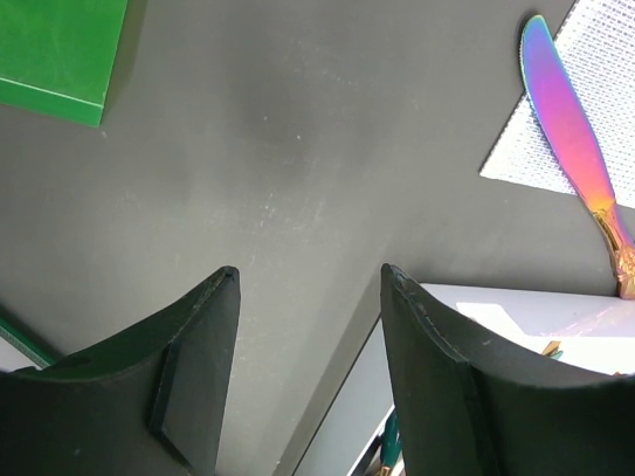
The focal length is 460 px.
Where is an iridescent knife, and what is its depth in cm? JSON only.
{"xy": [554, 102], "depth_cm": 18.6}
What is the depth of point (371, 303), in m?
0.228
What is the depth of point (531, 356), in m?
0.077
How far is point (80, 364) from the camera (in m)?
0.071
